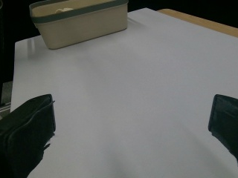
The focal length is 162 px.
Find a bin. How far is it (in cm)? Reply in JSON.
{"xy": [80, 22], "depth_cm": 41.6}
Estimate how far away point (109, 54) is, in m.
0.383
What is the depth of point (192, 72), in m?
0.299
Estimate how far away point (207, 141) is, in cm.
19.4
